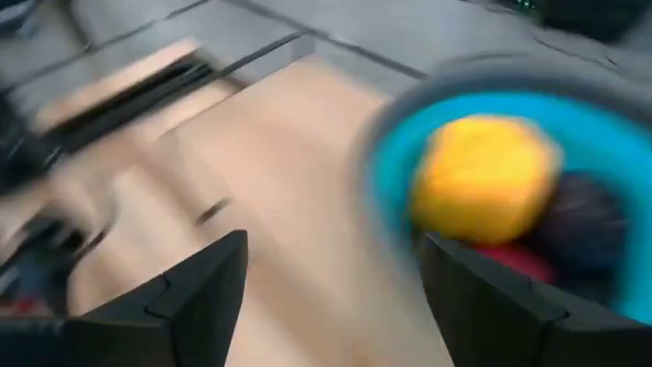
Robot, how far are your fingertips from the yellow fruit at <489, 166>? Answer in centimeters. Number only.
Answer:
14.2
